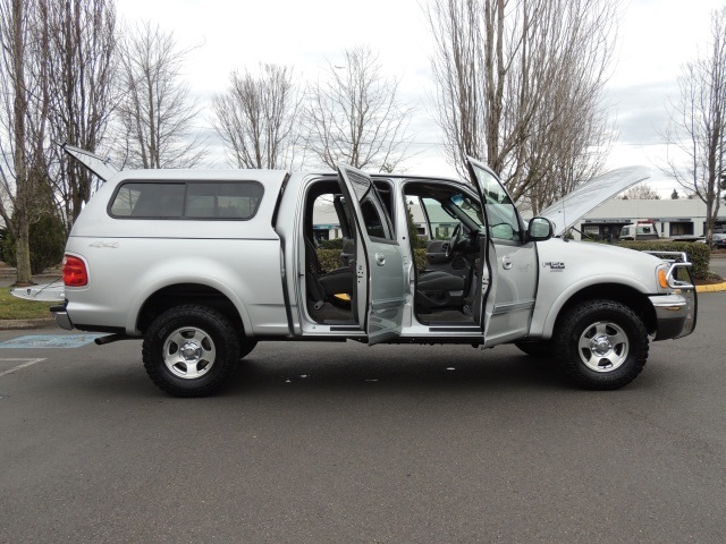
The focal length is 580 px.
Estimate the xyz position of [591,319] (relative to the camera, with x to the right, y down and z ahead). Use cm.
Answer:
(209, 43, 527)

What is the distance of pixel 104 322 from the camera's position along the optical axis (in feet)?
17.1

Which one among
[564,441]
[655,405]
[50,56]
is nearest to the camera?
[564,441]

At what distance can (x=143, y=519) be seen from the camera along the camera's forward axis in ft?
10.0

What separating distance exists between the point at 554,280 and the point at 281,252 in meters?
2.48

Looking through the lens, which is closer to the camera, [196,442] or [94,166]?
[196,442]

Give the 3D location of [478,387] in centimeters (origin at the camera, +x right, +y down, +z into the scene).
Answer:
(112, 112, 563)

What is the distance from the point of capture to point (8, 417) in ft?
15.9

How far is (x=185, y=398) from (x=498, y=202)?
338 centimetres

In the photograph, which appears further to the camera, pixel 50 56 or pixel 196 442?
pixel 50 56

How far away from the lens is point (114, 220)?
205 inches

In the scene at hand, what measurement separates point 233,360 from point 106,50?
1050 cm

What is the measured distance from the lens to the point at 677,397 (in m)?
5.14

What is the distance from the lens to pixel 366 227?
5.18 metres

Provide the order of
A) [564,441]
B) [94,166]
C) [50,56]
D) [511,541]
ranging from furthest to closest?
[50,56], [94,166], [564,441], [511,541]

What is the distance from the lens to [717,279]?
1478 centimetres

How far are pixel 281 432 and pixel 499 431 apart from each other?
64.9 inches

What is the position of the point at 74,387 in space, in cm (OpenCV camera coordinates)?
(-293, 117, 586)

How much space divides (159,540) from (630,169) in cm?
534

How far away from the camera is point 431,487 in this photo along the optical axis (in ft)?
11.1

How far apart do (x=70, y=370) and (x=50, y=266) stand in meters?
19.2

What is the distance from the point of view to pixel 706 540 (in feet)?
9.13

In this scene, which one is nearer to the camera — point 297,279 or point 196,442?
point 196,442
